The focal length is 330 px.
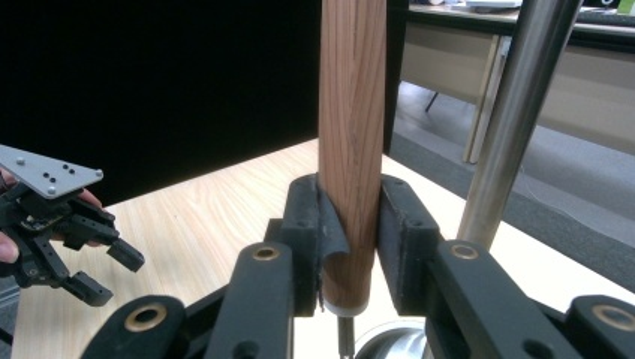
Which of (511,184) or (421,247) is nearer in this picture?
(421,247)

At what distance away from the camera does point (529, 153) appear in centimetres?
172.4

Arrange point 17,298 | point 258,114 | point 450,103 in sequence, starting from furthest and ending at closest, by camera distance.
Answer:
point 450,103
point 17,298
point 258,114

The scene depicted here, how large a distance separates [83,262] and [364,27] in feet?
1.637

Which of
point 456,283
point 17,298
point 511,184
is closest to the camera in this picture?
point 456,283

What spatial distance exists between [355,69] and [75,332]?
42.5 cm

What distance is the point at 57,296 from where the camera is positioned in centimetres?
38.5

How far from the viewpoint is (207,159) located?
29.54 inches

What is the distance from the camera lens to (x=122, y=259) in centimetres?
36.0

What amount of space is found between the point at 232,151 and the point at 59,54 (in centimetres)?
36.1

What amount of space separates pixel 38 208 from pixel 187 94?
0.432 m

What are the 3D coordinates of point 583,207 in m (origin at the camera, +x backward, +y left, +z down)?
(-1.371, -1.131, 0.119)

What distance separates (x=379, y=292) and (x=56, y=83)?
24.45 inches

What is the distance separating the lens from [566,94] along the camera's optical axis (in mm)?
1222

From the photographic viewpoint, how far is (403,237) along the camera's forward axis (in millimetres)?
76

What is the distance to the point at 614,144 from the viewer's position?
116.8 cm

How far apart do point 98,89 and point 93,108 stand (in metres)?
0.037

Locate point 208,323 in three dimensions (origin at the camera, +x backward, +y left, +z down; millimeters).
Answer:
(-65, 22, 29)

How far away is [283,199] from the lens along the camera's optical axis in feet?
1.728

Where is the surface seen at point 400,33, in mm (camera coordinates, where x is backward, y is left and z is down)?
(-1017, -262, -457)

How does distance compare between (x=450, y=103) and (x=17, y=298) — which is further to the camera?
(x=450, y=103)

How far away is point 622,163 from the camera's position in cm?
162.1

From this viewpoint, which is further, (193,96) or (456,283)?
(193,96)
